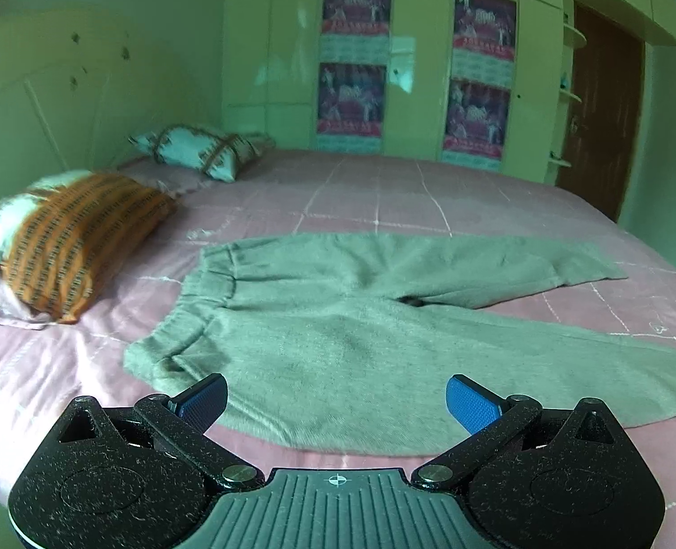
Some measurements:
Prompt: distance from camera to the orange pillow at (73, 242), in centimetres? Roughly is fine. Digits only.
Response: 43

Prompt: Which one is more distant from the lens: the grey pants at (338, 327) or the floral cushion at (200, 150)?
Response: floral cushion

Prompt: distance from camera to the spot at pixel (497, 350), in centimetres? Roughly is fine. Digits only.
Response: 37

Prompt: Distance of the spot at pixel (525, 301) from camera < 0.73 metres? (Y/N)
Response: Y

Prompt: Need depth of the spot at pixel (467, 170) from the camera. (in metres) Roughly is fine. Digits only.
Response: 1.35

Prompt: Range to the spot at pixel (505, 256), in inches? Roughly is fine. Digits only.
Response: 24

